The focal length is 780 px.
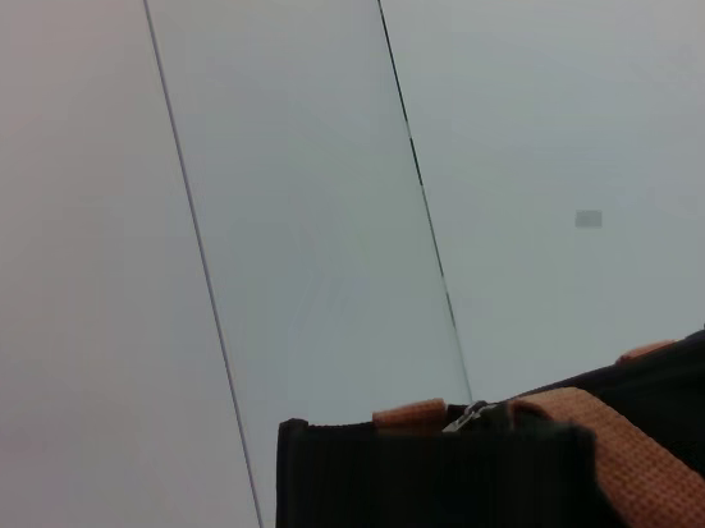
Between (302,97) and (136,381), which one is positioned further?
(302,97)

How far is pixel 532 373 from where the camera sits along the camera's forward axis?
3.008 ft

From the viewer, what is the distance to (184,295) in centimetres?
56.7

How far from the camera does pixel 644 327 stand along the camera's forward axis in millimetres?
869

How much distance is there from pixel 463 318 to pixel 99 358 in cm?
53.9

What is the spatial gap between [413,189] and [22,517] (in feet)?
1.989

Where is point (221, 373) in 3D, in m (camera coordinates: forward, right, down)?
(0.578, -0.096, 0.081)

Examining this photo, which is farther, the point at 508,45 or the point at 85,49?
the point at 508,45

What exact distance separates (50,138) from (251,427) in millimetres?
251

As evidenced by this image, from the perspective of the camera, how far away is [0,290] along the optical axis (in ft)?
1.472

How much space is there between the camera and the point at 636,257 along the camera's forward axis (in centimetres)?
86.8

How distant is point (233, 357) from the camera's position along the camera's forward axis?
59.6 centimetres

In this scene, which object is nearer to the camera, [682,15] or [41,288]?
[41,288]

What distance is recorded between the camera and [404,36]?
960mm

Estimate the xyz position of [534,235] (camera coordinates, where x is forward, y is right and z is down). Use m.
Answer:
(0.910, 0.212, -0.033)

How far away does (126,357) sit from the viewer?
0.509 meters

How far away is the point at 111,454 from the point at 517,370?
0.558m

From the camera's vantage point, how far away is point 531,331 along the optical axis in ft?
3.005

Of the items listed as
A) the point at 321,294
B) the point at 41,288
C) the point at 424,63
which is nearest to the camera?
the point at 41,288

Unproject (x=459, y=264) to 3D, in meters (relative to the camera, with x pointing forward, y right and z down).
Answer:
(0.943, 0.130, 0.000)

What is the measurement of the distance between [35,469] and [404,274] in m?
0.494

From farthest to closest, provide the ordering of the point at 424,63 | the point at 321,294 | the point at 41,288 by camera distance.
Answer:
the point at 424,63 → the point at 321,294 → the point at 41,288

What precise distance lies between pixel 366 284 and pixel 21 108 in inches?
15.28
